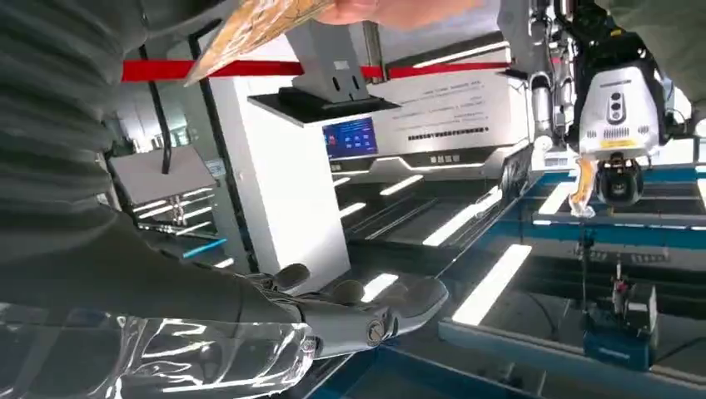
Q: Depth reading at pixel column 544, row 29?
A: Maybe 1.67 m.
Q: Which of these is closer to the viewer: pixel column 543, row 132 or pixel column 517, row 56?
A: Pixel column 543, row 132 is the nearer one.
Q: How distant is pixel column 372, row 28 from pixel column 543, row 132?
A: Roughly 0.96 m.
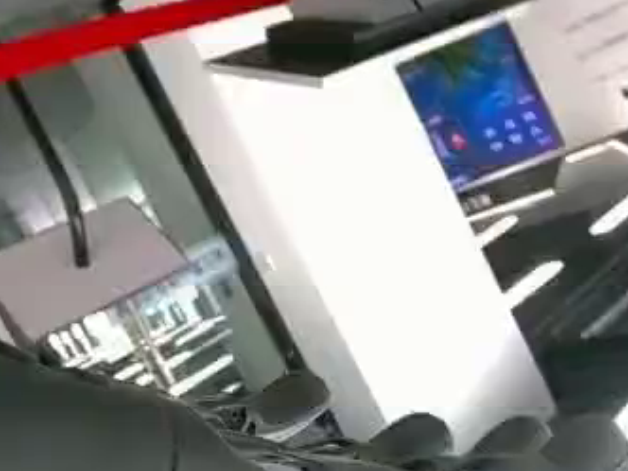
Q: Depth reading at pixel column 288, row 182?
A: Maybe 3.50 m.
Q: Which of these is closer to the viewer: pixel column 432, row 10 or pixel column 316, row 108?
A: Pixel column 432, row 10 is the nearer one.
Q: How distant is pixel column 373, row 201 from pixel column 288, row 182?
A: Roughly 0.42 m.
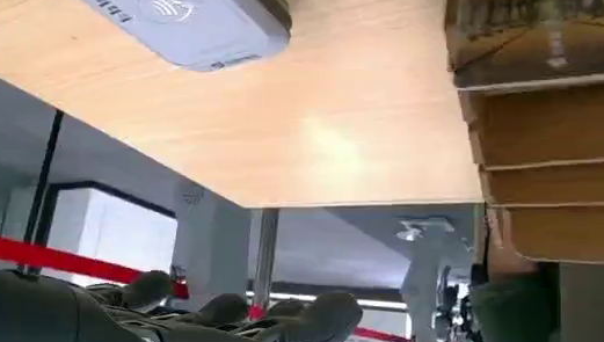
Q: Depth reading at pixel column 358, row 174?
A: Maybe 0.59 m.
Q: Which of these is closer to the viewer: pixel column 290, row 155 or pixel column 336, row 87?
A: Pixel column 336, row 87 is the nearer one.
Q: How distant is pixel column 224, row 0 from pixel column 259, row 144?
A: Roughly 0.27 m.
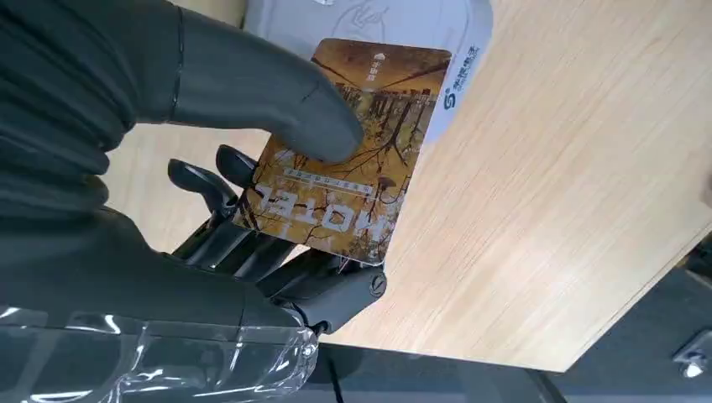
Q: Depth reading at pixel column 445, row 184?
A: Maybe 0.26 m.
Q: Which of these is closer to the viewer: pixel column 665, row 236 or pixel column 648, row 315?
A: Pixel column 665, row 236 is the nearer one.
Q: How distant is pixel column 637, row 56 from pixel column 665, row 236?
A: Roughly 0.22 m.
